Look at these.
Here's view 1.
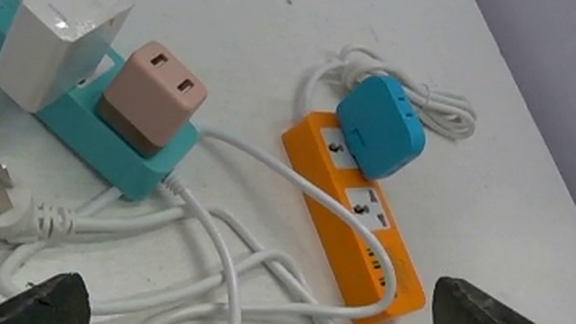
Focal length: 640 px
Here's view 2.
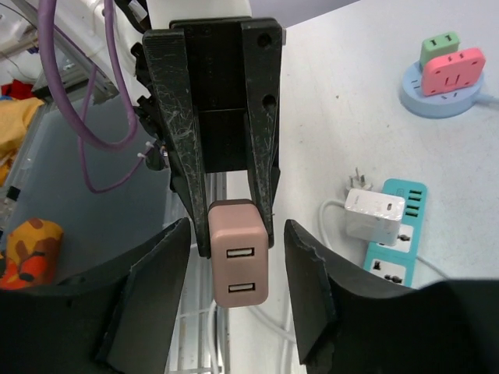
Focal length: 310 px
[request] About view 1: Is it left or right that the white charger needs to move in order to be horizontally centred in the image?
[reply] right
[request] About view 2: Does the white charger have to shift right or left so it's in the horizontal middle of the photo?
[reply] left
